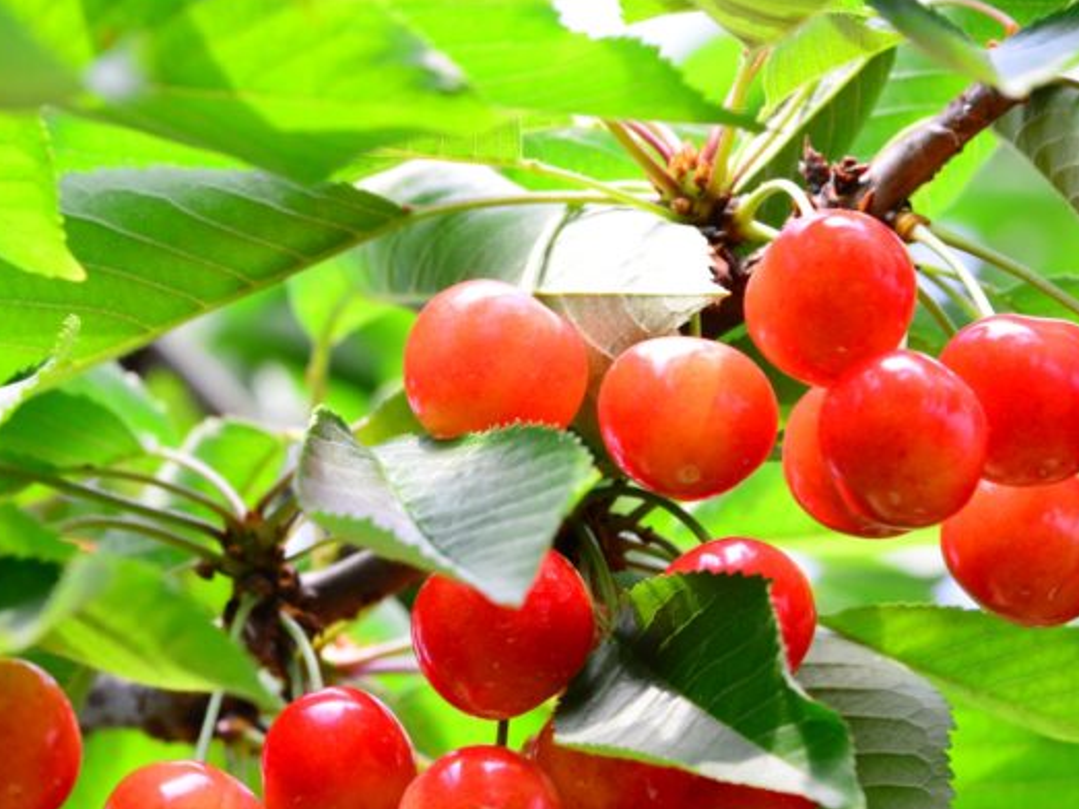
### For the log: distance between pixel (529,781) and the green leaf @ (448,498)? I need it in metres.
0.041 m.

### camera to the green leaf @ (448,498) distance pls
I need it in metres.
0.402 m.

### Which object, pixel (139,312) or pixel (194,52), has more distance to the camera?
Pixel (139,312).

### Range to pixel (529,781)? I need it in metres.
0.419 m.

### Say how far pixel (263,250) is from pixel (194,52). I need it in metres.
0.099 m.

